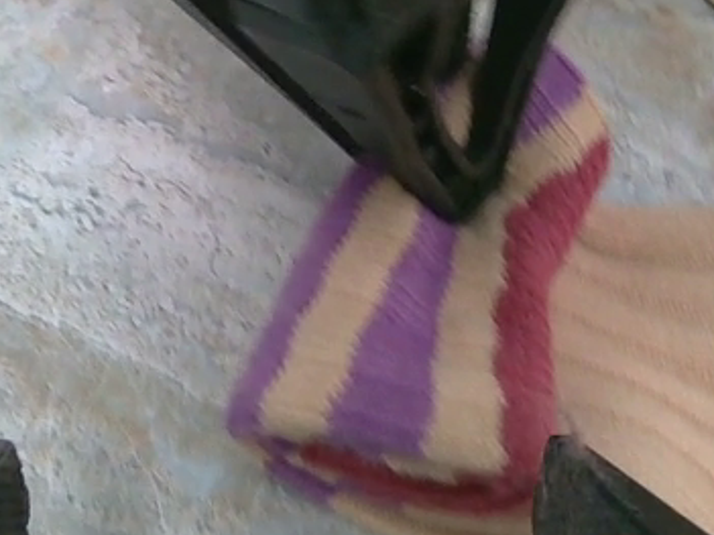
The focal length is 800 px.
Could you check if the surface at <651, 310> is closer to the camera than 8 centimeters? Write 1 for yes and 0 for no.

0

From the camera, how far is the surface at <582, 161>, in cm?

15.5

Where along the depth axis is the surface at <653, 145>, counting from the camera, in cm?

20.1

